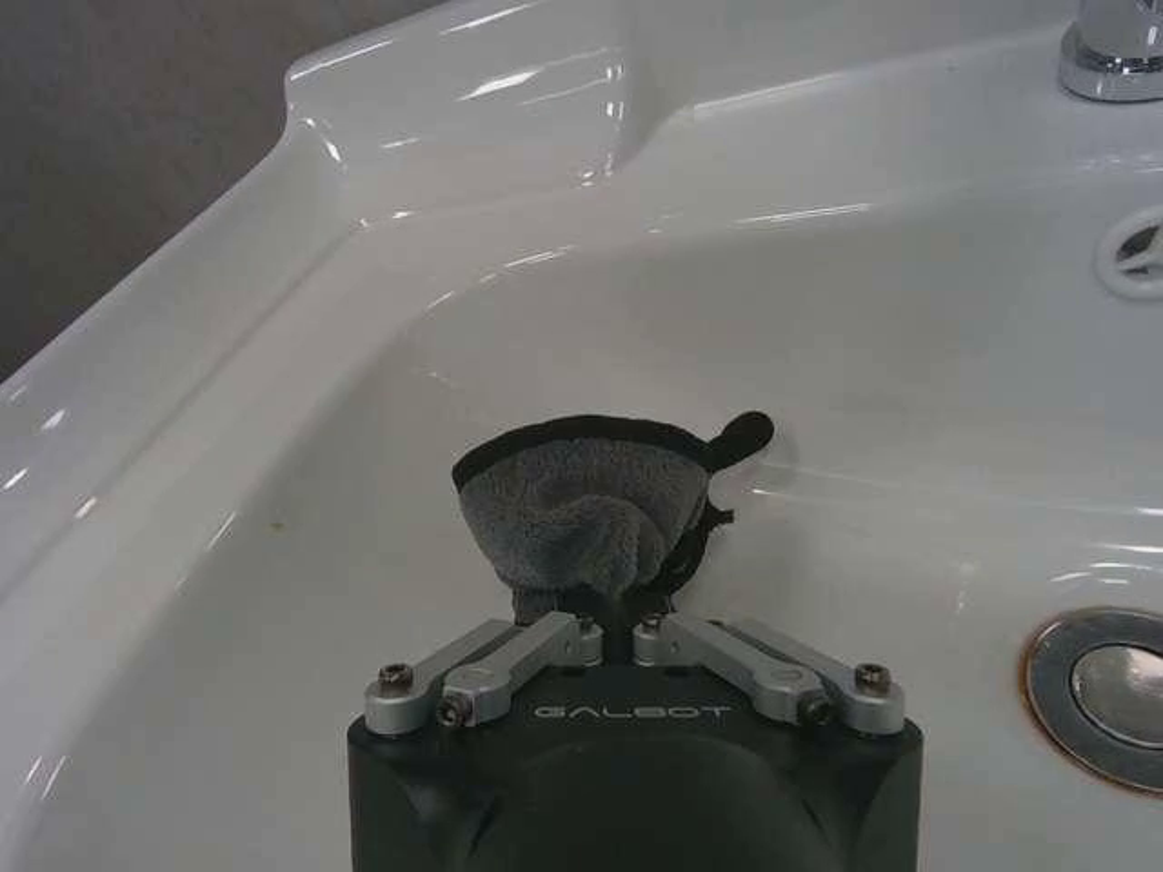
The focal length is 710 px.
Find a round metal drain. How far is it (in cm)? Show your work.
Location: (1096, 662)
Edge pixels: (1093, 609), (1093, 769)
Size in the image = 769 - 609 = 160 px
Real size ≈ 5.3 cm
Depth = focal length * real size / size in the image = 710 * 5.3 / 160 = 23.5 cm
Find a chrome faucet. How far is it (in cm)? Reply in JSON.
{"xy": [1113, 49], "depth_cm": 21.4}
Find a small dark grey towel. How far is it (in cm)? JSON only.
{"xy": [587, 500], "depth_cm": 20.5}
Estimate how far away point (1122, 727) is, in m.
0.222
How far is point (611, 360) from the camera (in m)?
0.293
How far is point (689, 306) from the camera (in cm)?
27.5
